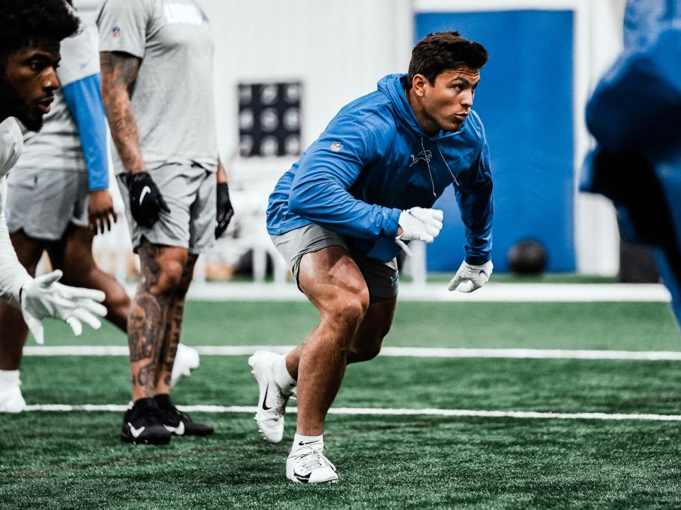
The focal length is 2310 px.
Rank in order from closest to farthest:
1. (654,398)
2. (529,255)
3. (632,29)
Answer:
(632,29) → (654,398) → (529,255)

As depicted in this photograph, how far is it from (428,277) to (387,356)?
17970 mm

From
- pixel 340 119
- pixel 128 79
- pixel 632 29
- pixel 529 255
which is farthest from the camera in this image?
pixel 529 255

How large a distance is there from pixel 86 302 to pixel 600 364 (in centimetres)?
786

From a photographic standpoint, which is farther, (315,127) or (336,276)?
(315,127)

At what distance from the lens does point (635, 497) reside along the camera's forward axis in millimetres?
6210

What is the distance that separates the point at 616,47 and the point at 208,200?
2434 centimetres

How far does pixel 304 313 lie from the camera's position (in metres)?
20.6

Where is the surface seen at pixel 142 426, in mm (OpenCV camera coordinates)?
(-696, 606, 8157)

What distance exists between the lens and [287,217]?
725 cm

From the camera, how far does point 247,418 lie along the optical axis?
30.7 feet

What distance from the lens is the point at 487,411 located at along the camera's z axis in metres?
9.59

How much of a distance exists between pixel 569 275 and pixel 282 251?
25995 millimetres

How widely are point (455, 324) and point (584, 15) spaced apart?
16653 millimetres

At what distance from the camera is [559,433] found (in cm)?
845

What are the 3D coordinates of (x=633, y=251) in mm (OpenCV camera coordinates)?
(3609, -48, 28430)

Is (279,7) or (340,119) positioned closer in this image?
(340,119)

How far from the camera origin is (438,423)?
904 centimetres

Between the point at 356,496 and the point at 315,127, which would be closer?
the point at 356,496

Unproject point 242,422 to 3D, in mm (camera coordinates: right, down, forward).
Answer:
(-387, 665, 9177)

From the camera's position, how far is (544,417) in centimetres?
922

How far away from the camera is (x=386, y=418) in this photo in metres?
9.30

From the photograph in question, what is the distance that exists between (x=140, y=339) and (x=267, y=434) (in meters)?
0.77
